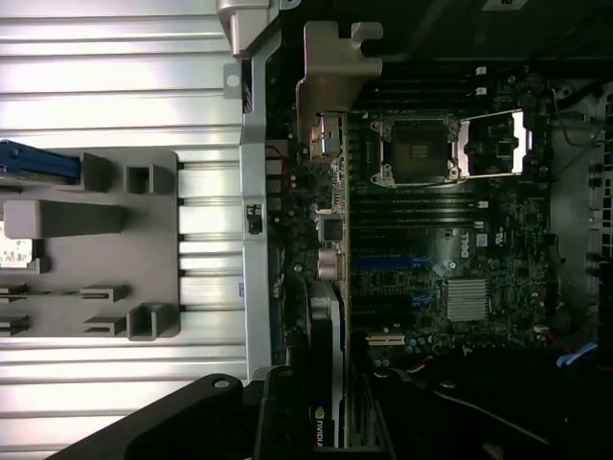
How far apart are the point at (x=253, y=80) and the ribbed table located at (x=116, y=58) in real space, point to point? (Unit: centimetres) Around 24.1 cm.
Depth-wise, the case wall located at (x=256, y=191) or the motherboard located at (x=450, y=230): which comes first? The case wall.
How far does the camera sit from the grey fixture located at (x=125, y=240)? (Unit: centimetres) Around 41.5 cm.
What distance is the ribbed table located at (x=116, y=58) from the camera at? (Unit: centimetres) Around 40.8 cm.
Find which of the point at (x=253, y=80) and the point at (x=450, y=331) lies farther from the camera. The point at (x=450, y=331).
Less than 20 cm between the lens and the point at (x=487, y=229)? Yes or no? No.
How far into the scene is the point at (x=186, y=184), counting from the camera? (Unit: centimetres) Around 41.6 cm.
